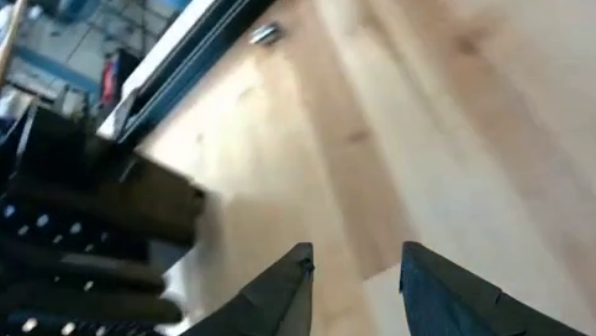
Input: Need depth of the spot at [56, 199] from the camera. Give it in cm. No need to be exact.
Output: 26
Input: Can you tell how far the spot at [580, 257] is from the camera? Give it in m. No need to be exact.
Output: 0.16
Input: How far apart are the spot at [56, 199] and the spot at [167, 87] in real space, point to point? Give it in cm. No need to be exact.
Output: 28
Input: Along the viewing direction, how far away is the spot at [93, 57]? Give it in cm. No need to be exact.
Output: 376
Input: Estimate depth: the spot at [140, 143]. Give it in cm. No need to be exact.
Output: 55
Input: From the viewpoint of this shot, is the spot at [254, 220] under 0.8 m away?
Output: Yes.
